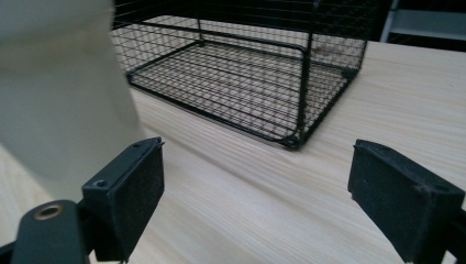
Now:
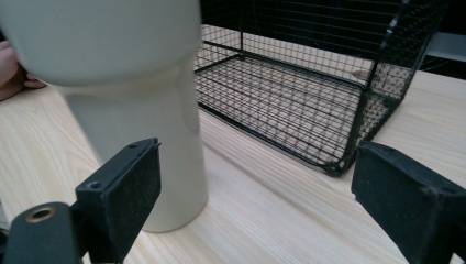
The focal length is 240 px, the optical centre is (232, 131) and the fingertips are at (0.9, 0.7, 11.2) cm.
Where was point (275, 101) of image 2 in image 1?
[229, 81]
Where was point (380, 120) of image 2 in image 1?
[339, 91]
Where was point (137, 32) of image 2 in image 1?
out of view
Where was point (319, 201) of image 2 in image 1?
[277, 177]
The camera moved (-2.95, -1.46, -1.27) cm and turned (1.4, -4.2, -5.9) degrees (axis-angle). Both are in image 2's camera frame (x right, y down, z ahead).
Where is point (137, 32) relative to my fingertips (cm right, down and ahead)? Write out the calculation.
In image 1: out of view, so can't triangulate
Depth ≈ 10.6 cm
Right of the camera = (x − centre x) × depth / focal length = (137 − 232) × 10.6 / 240 = -4.2 cm
Down from the camera = (y − centre y) × depth / focal length = (32 − 131) × 10.6 / 240 = -4.4 cm
Offset = (right, down, depth) − fingertips = (-4.2, -4.4, 10.6) − (0.9, 0.7, 11.2) = (-5.1, -5.1, -0.6) cm
Would the fingertips close on that exact spot? no
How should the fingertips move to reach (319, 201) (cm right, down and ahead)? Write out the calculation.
In image 1: (277, 177)
Lens distortion: small
With the camera's turn undone = (277, 177) rotated by (-1.4, 4.2, 5.9) degrees = (290, 189)
Disparity in x = 290 − 319 = -29 px
Pixels from centre = 290 − 232 = 58 px
Depth = (focal length × move right − pixels from centre × move ahead) / disparity = (240 × (-2.95) − 58 × (-1.27)) / (-29) = (-708 − (-73.66)) / (-29) = -634.34 / (-29) = 21.9 cm
Right of the camera = (x − centre x) × depth / focal length = (319 − 232) × 21.9 / 240 = 7.9 cm
Down from the camera = (y − centre y) × depth / focal length = (201 − 131) × 21.9 / 240 = 6.4 cm
Offset = (right, down, depth) − fingertips = (7.9, 6.4, 21.9) − (0.9, 0.7, 11.2) = (7.0, 5.7, 10.7) cm
Would the fingertips close on that exact spot? no
